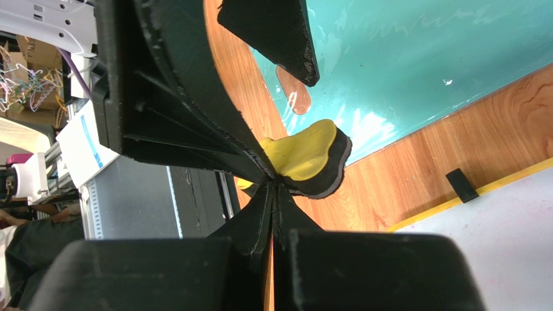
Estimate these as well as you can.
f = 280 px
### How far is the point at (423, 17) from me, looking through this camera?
Depth: 27.8 cm.

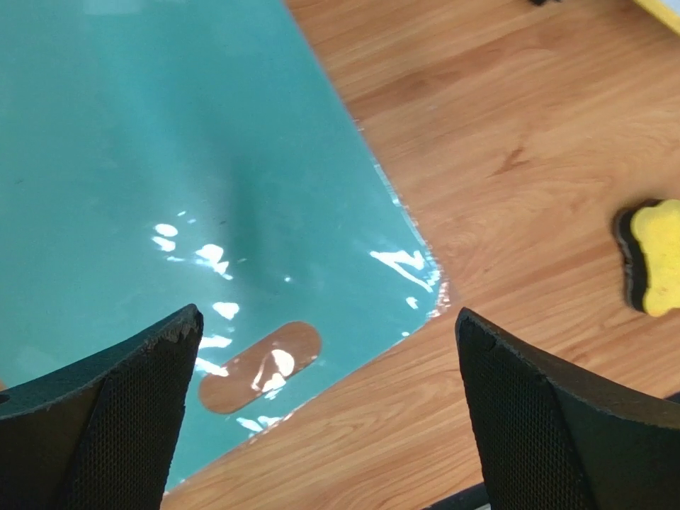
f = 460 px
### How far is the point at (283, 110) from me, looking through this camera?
Depth: 25.9 cm.

